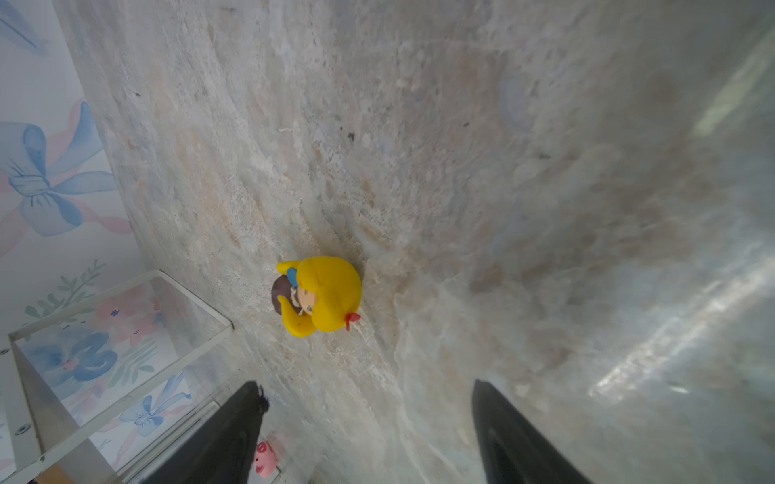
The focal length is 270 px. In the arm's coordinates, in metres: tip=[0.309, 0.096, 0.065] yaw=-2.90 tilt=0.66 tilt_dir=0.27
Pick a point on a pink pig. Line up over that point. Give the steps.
Pink pig: pixel (270, 459)
Spot straight below the gripper: (430, 309)
Offset right in the image ≈ -0.012 m
Offset up in the image ≈ -0.004 m
Image right, in the arm's axes = (cos(yaw), sin(yaw)) = (cos(-2.90), sin(-2.90)) = (-0.971, -0.239)
Image up, in the arm's axes = (-sin(yaw), cos(yaw)) = (0.239, -0.971)
Move = offset right × image right + offset up × image up = -0.012 × (-0.971, -0.239) + (-0.004) × (0.239, -0.971) = (0.011, 0.007) m
New position = tip + move = (0.309, 0.096) + (0.011, 0.007) = (0.320, 0.103) m
Distance to move = √(0.011² + 0.007²) = 0.013 m
Lined up already (within 0.02 m)? 0.013 < 0.02, so yes
